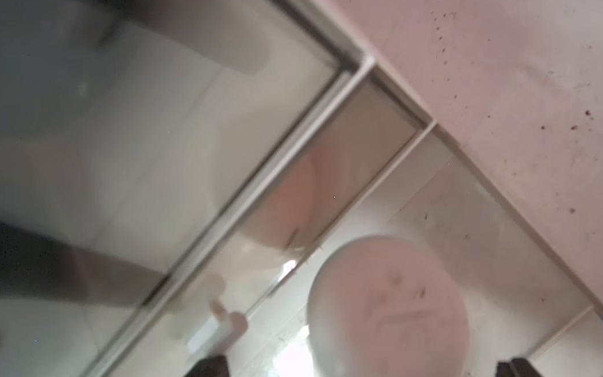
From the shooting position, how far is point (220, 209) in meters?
0.074

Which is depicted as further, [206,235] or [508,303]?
[508,303]

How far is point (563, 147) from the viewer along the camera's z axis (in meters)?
0.124

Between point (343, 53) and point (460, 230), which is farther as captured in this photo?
point (460, 230)

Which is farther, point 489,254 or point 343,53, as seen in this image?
point 489,254

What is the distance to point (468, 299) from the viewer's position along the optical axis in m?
0.141

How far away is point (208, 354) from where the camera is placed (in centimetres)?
10.9

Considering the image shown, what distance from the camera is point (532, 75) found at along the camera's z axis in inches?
5.11

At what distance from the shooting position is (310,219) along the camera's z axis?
0.369 ft

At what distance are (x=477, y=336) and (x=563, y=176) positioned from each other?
63mm

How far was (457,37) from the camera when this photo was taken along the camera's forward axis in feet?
0.475

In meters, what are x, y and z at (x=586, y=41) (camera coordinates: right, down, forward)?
(0.102, -0.049, 0.120)

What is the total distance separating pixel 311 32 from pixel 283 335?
153 millimetres

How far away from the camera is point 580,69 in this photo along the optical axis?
121 millimetres

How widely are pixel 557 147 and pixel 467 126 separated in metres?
0.033

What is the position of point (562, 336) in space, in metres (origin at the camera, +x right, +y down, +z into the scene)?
(0.091, 0.048, 0.123)

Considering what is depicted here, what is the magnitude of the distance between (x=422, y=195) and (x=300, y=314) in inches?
2.94

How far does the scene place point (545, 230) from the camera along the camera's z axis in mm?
126

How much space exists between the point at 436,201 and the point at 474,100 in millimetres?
40

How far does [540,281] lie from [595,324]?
21 mm

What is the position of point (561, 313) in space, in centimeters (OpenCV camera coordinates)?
(9.1, 4.1, 12.3)
